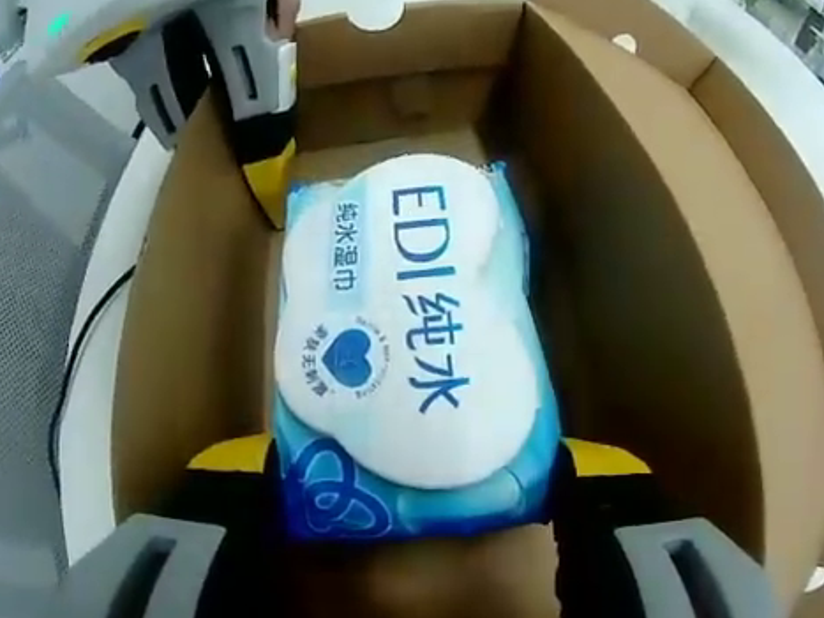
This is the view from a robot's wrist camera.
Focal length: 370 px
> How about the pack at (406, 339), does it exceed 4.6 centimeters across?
yes
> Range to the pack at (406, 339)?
About 9.8 centimeters from the camera.
